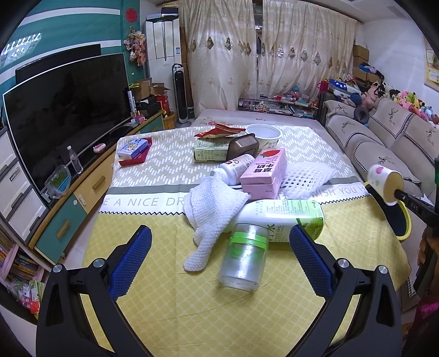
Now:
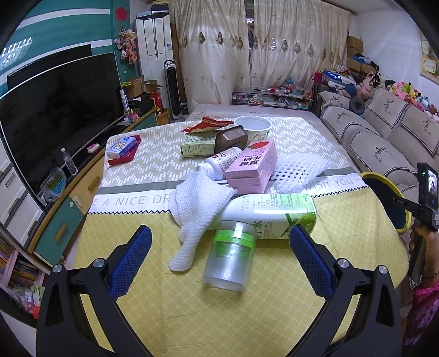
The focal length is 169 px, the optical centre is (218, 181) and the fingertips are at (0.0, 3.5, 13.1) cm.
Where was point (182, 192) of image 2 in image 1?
[197, 195]
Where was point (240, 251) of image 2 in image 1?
[254, 252]
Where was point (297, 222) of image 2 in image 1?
[306, 226]
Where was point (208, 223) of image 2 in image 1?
[225, 225]
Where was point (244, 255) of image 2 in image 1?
[258, 256]
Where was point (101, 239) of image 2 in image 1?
[112, 239]
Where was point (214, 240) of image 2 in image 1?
[230, 242]
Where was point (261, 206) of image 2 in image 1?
[274, 210]
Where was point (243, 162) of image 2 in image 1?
[257, 169]
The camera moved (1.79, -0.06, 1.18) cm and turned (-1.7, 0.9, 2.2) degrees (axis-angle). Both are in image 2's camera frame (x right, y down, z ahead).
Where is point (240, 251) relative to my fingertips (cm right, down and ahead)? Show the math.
Same point in image 1: (254, 252)
Lens distortion: too large to triangulate
Depth by eye ≈ 15.7 cm
Right of the camera ≈ 2.2 cm
Down from the camera ≈ 6.9 cm
Offset = (right, down, depth) − fingertips = (2.2, 6.9, 15.7) − (0.0, 3.5, 13.1) = (2.2, 3.4, 2.6) cm
Between the fingers? no
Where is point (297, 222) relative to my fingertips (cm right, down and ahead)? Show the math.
Same point in image 1: (306, 226)
Lens distortion: too large to triangulate
Depth by eye ≈ 17.4 cm
Right of the camera ≈ 9.0 cm
Down from the camera ≈ 4.7 cm
Offset = (right, down, depth) − fingertips = (9.0, 4.7, 17.4) − (0.0, 3.5, 13.1) = (9.0, 1.2, 4.3) cm
Between the fingers? no
